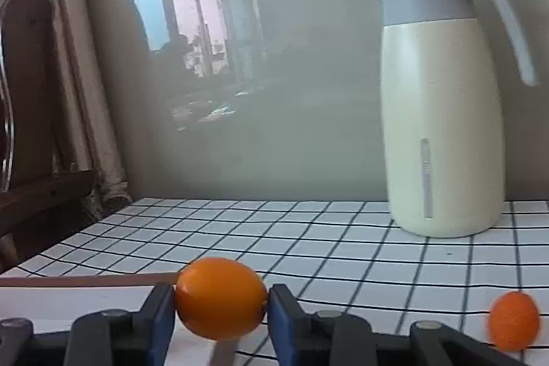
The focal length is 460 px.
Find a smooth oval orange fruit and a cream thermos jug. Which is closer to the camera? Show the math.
Smooth oval orange fruit: pixel (220, 296), depth ≈ 13.6 cm
Cream thermos jug: pixel (439, 94), depth ≈ 39.6 cm
Depths: 13.6 < 39.6
Closer to the camera: smooth oval orange fruit
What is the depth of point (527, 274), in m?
0.328
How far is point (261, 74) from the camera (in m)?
0.642
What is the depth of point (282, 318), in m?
0.111
